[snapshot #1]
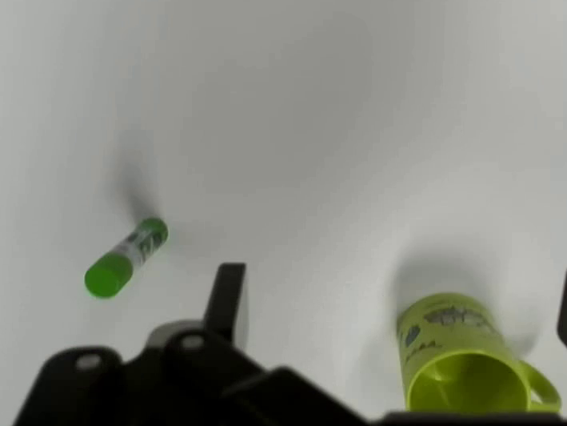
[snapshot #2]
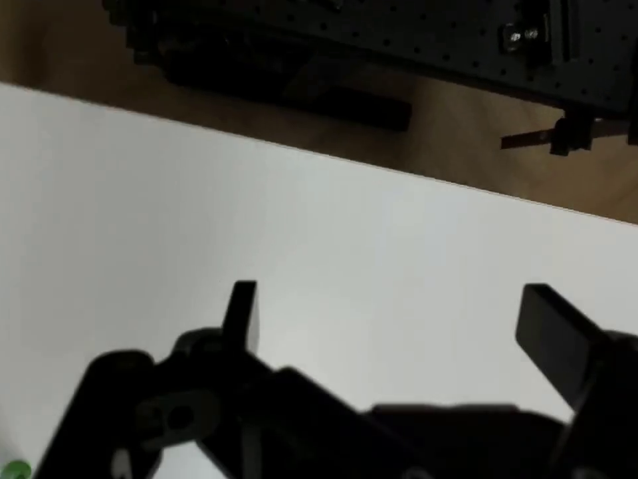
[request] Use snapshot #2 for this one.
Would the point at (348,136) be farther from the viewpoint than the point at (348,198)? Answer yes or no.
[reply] yes
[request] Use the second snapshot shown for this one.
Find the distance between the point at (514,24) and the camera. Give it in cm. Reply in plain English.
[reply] Roughly 46.6 cm.
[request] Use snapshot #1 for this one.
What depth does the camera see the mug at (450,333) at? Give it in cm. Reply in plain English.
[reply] 41.2 cm.
